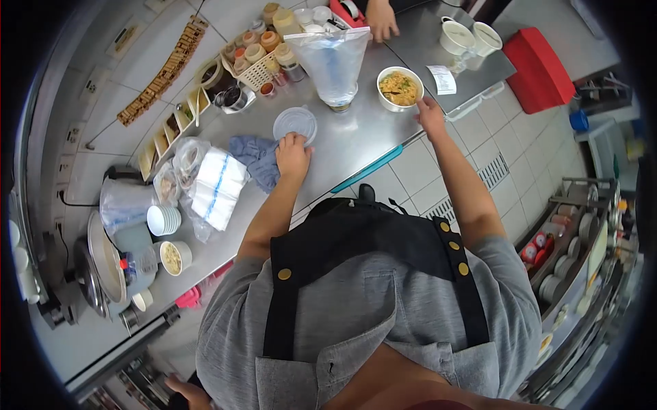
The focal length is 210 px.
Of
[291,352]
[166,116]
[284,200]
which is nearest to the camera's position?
[291,352]

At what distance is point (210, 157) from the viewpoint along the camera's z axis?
59.0cm

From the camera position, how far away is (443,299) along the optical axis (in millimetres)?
171

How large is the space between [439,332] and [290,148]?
1.695ft

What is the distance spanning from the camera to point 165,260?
61.5 cm

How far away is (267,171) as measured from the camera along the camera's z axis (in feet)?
1.94

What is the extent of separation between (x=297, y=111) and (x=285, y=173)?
0.731 feet

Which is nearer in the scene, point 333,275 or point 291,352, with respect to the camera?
point 291,352

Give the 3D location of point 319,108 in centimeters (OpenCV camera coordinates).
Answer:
(-4.4, -33.3, 66.9)

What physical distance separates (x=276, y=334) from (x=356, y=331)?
7.2 cm

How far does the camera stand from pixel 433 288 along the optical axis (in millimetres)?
183

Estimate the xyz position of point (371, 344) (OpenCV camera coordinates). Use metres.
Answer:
(0.031, 0.109, 0.137)

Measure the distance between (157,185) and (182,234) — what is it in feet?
0.75

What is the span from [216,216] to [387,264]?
63.7 cm

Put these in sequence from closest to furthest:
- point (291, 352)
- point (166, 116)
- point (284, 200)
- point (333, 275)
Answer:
point (291, 352), point (333, 275), point (284, 200), point (166, 116)

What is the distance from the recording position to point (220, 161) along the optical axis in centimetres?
59.8

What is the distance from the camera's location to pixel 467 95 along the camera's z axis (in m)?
0.57

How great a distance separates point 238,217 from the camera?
2.177ft

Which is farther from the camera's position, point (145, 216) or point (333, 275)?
point (145, 216)

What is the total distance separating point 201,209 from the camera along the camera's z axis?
0.65 meters

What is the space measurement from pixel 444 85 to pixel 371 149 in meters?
0.34

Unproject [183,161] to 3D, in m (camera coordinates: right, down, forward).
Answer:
(-0.499, -0.147, 0.563)

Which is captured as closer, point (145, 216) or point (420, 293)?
point (420, 293)
